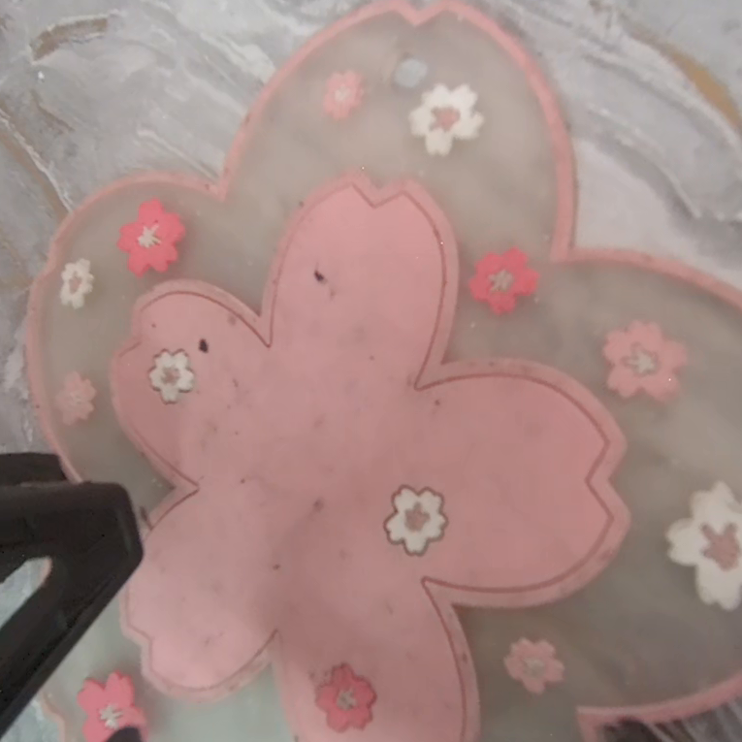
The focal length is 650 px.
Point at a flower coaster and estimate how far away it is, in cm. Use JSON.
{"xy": [480, 459], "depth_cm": 10.5}
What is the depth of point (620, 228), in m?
0.099
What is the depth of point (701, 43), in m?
0.096
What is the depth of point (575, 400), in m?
0.100
